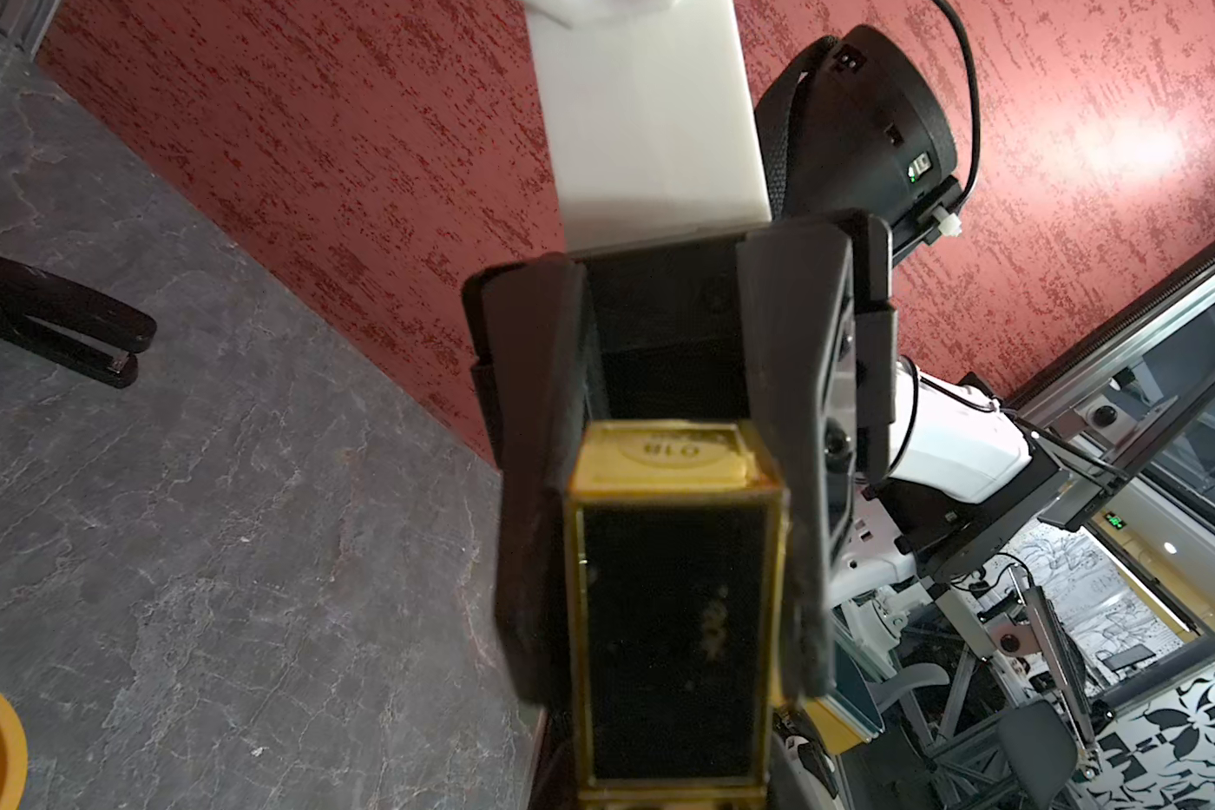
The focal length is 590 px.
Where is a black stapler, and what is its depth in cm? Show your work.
Location: (37, 314)
Endpoints: (21, 347), (53, 273)
Apparent size = √((53 − 21)² + (347 − 273)²) = 81 px
True size ≈ 5.0 cm
Distance = focal length × true size / apparent size = 590 × 5.0 / 81 = 36.4 cm
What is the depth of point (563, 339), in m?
0.11
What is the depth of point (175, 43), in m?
0.58
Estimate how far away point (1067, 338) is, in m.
0.72
